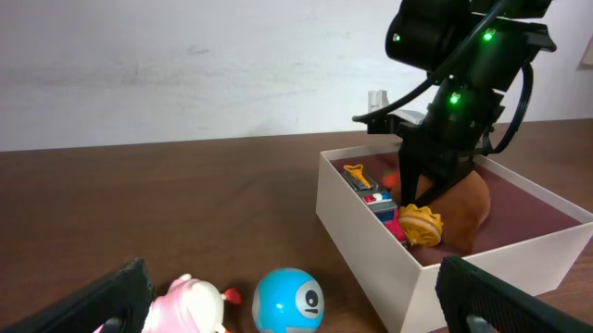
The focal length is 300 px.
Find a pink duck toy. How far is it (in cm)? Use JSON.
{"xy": [186, 311], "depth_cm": 22.8}
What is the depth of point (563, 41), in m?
0.673
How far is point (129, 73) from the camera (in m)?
0.525
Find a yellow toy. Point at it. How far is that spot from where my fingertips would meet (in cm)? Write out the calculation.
Where the fingertips would meet: pixel (294, 273), depth ~ 9.5 cm
Yellow toy: pixel (421, 222), depth ~ 31.6 cm
Ahead = object depth - fingertip depth = 31.6 - 9.5 = 22.1 cm
Right of the fingertips ~ 13.1 cm
Down from the fingertips ~ 2.5 cm
Straight-line distance = sqrt(ahead**2 + right**2 + down**2) = sqrt(22.1**2 + 13.1**2 + 2.5**2) = 25.8 cm
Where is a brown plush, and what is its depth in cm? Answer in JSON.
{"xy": [461, 206], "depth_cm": 32.8}
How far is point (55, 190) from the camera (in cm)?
43.7
